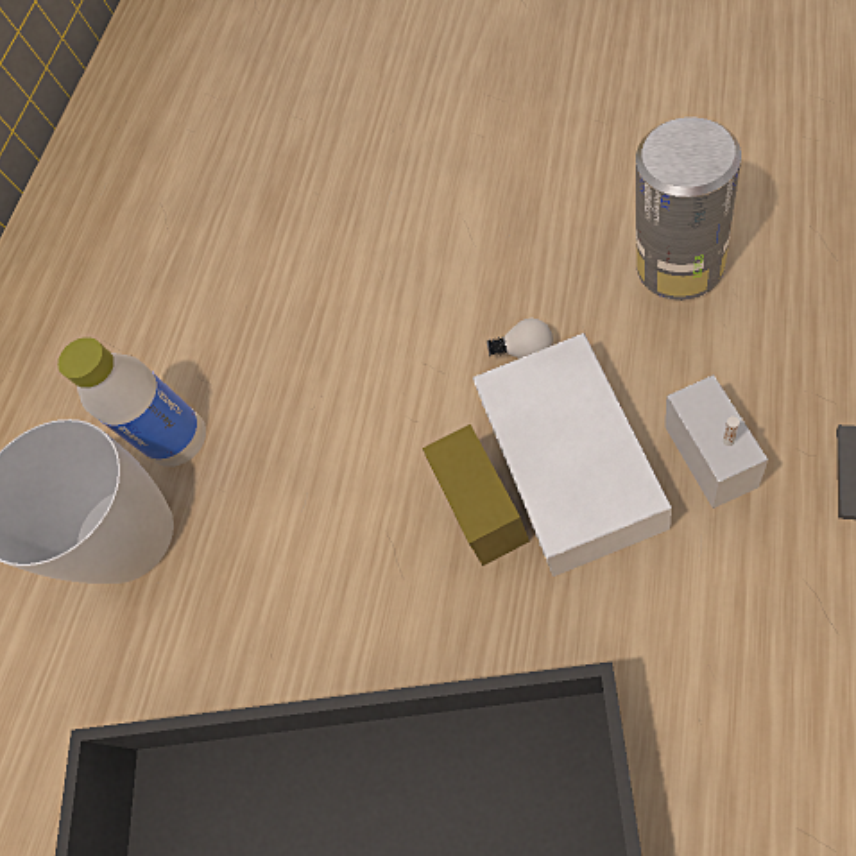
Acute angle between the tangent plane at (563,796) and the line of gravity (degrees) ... 90°
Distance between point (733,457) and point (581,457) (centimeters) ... 9.4cm
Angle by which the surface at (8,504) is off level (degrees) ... 86°
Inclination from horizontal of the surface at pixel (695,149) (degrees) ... 0°
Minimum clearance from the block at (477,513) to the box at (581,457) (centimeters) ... 0.5cm
